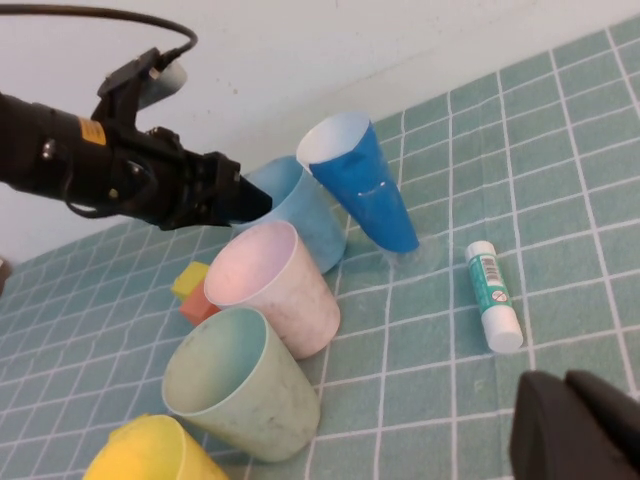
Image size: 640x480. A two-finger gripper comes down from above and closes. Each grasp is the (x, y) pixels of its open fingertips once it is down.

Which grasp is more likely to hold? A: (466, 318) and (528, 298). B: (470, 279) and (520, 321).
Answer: A

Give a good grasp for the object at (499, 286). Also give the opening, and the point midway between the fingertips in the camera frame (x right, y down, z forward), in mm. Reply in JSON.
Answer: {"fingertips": [[465, 307], [525, 288]], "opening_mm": 40, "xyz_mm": [119, 33, 396]}

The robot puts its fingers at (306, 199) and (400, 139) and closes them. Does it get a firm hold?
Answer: Yes

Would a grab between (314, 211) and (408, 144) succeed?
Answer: Yes

